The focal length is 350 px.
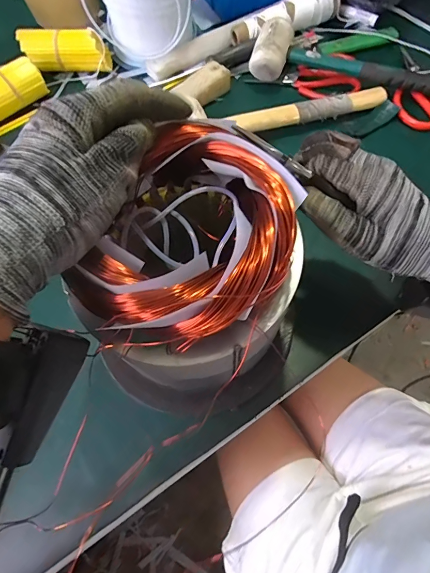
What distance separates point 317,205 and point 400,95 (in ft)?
1.15

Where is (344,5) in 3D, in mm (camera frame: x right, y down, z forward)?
(205, -443, 555)

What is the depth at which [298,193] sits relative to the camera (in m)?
0.20

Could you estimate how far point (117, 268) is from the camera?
0.18 meters

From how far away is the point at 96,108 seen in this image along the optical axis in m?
0.18

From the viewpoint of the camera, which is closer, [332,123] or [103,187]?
[103,187]

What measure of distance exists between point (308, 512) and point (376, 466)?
0.335 ft

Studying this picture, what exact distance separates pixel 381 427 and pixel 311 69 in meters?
0.50

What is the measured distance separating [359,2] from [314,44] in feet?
0.38

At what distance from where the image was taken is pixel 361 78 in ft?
1.57

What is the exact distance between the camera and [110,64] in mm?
542

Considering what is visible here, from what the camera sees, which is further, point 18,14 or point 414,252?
point 18,14

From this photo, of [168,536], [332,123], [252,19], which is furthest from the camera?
[168,536]

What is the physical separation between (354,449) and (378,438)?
3.4 centimetres

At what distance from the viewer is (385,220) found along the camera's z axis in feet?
0.78

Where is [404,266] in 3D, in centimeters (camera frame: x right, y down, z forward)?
(13.5, -1.5, 25.1)

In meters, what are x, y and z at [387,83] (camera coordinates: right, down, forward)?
(0.230, -0.271, 0.470)

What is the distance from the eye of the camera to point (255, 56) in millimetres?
476

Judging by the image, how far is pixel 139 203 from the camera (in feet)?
0.81

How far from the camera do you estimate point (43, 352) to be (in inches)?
7.42

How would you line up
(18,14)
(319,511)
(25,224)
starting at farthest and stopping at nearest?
(18,14), (319,511), (25,224)

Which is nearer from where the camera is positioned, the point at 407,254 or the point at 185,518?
the point at 407,254

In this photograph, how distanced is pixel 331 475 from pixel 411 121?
0.49 metres
